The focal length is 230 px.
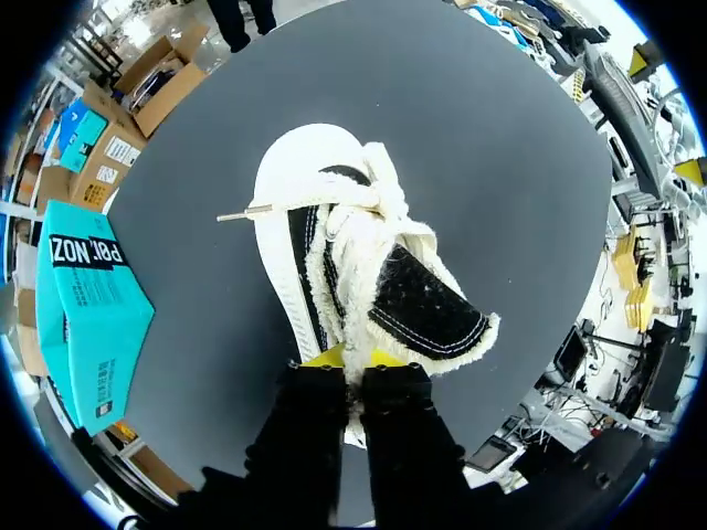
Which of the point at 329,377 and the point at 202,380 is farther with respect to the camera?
the point at 202,380

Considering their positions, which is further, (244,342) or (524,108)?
(524,108)

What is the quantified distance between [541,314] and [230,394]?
404 mm

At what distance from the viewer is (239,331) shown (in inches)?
8.71

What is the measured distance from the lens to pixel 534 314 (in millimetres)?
226

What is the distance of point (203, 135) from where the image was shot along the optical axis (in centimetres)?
23.0

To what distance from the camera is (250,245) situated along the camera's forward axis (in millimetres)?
225

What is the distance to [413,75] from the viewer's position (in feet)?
0.777

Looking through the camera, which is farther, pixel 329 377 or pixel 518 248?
pixel 518 248

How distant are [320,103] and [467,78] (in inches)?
8.85

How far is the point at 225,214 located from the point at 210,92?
0.220 metres

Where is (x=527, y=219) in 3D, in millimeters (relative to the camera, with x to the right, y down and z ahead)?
(214, -50, 231)

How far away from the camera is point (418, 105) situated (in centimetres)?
23.4

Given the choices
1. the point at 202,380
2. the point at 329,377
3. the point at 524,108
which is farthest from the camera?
the point at 524,108

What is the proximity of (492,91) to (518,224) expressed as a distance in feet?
0.708

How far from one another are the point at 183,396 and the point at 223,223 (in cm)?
25.0

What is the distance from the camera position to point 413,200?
229 mm

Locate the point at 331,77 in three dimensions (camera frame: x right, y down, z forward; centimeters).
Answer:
(-3.1, -23.6, 23.5)

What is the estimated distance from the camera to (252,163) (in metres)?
0.228

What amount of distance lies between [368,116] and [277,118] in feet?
0.353

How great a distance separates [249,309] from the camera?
0.730 ft

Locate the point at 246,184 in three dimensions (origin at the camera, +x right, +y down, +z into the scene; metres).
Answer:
(-0.119, -0.082, 0.228)

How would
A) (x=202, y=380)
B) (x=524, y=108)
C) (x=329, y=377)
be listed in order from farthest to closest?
(x=524, y=108)
(x=202, y=380)
(x=329, y=377)
